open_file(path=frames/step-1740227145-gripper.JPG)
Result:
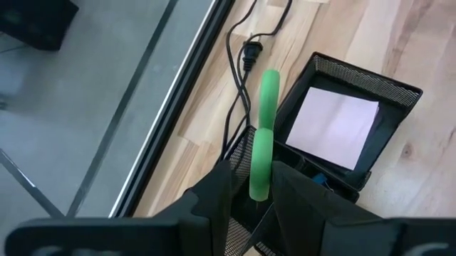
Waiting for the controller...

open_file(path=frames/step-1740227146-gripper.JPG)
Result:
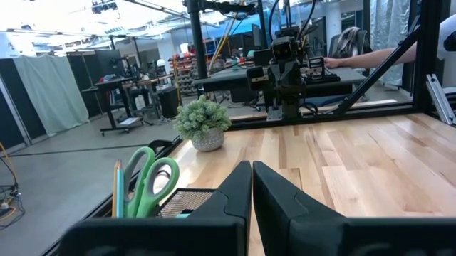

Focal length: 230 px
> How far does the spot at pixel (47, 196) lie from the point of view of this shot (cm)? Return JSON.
{"result_cm": 204.4}
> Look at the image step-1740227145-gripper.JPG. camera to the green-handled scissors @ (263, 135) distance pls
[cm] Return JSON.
{"result_cm": 11.1}
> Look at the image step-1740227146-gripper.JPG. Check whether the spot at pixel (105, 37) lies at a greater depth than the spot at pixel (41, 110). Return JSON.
{"result": true}
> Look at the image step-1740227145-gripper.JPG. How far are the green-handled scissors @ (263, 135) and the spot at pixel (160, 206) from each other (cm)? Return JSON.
{"result_cm": 26.0}
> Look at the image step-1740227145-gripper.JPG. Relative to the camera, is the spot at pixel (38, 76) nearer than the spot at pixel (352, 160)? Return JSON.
{"result": false}
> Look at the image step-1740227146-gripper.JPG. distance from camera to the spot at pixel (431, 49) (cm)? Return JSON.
{"result_cm": 57.0}
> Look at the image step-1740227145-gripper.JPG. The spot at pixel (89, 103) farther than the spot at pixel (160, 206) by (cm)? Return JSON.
{"result_cm": 144.2}
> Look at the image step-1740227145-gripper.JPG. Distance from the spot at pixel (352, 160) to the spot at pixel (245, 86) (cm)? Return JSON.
{"result_cm": 15.9}
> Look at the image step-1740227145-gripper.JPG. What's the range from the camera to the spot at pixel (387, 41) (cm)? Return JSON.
{"result_cm": 25.8}
